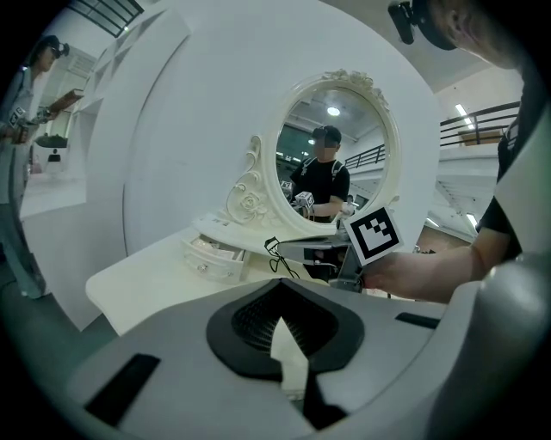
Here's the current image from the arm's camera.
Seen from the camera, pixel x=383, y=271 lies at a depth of 15.5 cm.
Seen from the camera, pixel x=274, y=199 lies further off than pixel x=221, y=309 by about 38.4 cm.
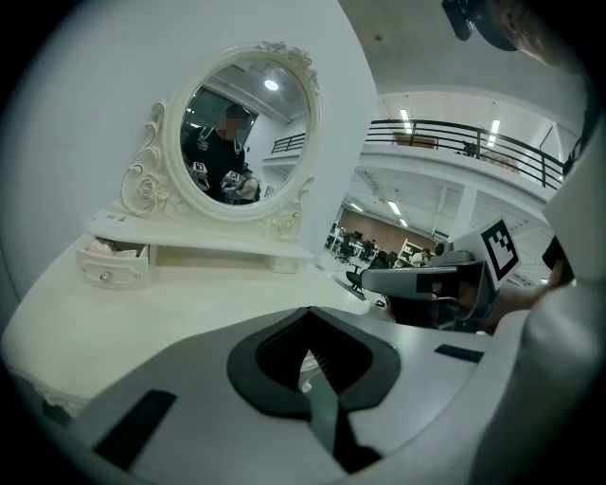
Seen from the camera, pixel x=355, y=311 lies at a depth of 48.9 cm.
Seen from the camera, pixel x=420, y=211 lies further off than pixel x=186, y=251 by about 316.0 cm.
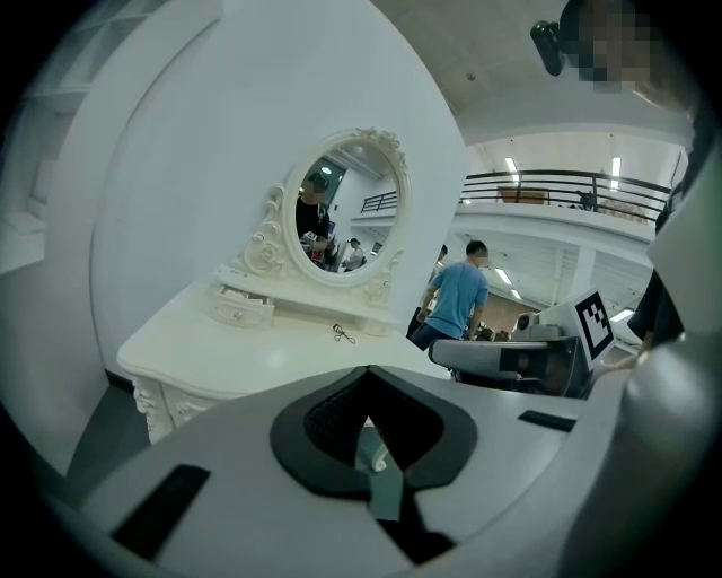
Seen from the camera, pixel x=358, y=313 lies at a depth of 68.5 cm.
